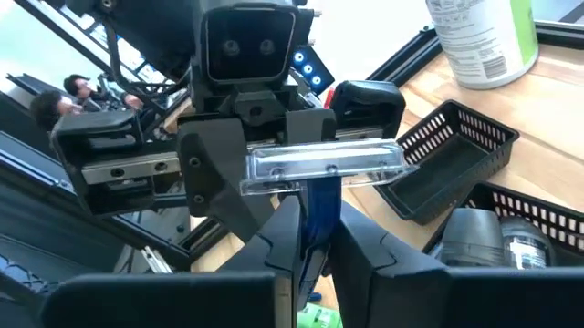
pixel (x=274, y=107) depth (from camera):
168mm
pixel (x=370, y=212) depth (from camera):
441mm
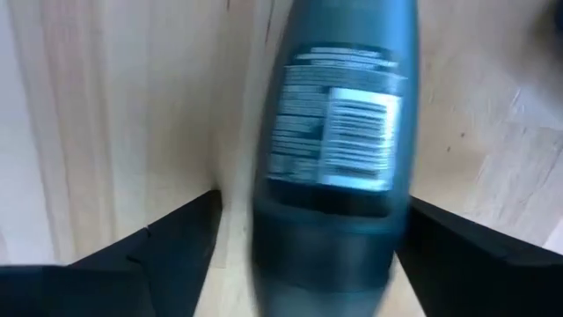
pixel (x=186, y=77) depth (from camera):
87mm
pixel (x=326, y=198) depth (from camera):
75mm
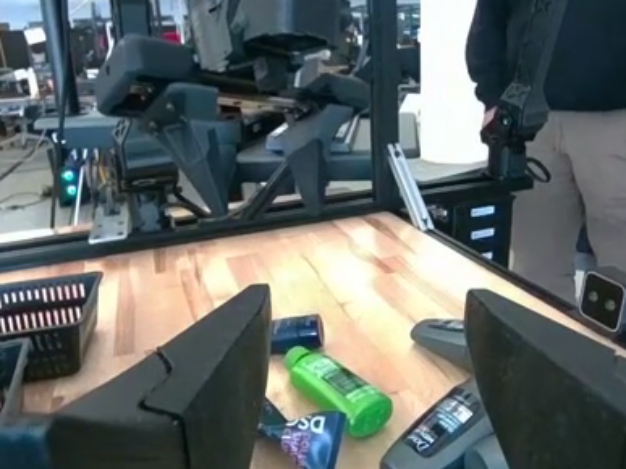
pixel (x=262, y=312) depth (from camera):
94mm
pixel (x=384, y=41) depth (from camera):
765mm
